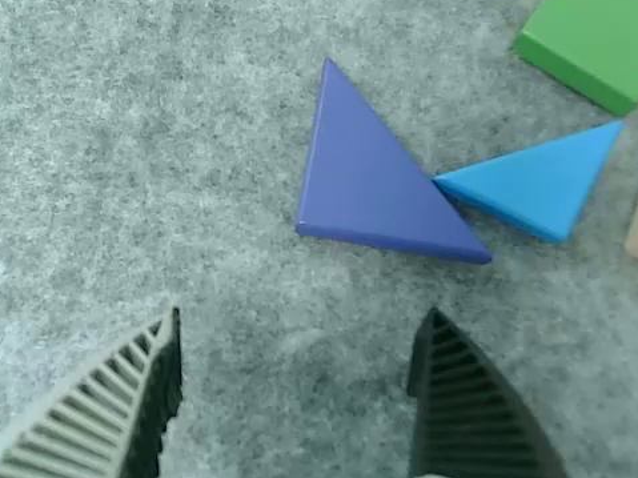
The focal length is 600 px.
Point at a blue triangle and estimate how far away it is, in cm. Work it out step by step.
Position in the image: (534, 188)
Endpoints: (527, 148), (556, 242)
Apparent span = sqrt((556 - 527)^2 + (242 - 148)^2) = 98 px
Physical span ≈ 2.4 cm
Distance = focal length * physical span / apparent span = 600 * 2.4 / 98 = 14.7 cm
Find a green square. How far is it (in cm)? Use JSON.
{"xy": [597, 35], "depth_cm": 15.4}
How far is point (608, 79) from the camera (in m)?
0.152
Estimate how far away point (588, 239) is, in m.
0.153
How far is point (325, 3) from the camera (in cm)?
17.0
